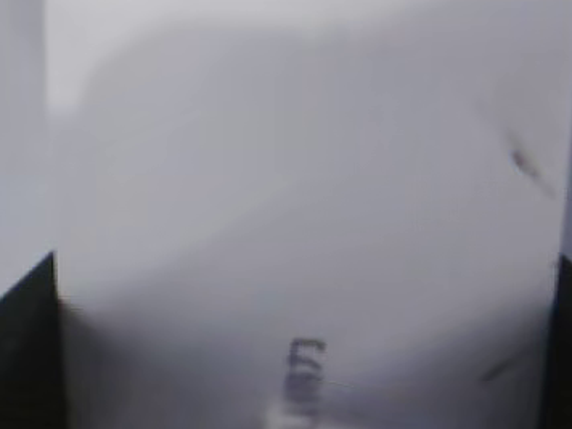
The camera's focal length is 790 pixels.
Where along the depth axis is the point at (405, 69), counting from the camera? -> Approx. 9 cm
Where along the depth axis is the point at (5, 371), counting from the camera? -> Approx. 8 cm
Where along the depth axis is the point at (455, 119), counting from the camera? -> Approx. 9 cm
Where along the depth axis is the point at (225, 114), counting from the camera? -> Approx. 9 cm
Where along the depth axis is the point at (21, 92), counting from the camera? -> Approx. 14 cm
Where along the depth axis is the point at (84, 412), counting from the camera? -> Approx. 10 cm
